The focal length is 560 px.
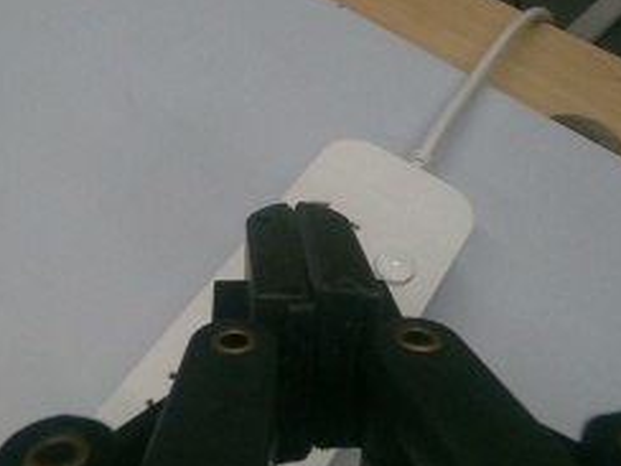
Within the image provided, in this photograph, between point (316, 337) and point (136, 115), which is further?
point (136, 115)

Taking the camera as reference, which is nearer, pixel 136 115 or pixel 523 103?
pixel 136 115

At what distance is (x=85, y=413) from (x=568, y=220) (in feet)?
0.724

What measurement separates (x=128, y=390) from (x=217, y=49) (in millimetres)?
197

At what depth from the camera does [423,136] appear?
0.280m

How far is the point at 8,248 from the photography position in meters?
0.223

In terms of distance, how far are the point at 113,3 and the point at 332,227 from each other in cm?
27.7

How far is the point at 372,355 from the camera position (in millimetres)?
72

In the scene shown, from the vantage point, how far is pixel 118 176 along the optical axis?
24.8 centimetres

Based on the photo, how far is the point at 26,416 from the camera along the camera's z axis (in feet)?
0.627

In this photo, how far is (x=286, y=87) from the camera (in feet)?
0.944

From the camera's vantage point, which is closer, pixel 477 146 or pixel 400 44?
pixel 477 146

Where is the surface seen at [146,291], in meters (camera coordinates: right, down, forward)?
(-0.068, 0.024, 0.222)

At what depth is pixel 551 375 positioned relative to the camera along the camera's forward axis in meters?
0.227

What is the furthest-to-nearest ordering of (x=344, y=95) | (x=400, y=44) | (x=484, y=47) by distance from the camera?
(x=484, y=47)
(x=400, y=44)
(x=344, y=95)

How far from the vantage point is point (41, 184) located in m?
0.241

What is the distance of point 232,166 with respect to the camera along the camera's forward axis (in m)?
0.259

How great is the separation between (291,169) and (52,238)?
0.370 feet

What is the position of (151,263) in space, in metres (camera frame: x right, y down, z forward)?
(-0.067, 0.013, 0.229)

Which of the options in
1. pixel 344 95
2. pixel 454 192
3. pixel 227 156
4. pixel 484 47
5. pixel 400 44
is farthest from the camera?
pixel 484 47

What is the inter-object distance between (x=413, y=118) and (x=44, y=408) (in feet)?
0.701

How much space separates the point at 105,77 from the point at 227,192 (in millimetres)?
99

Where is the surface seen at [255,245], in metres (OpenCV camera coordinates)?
(-0.009, 0.002, 0.091)
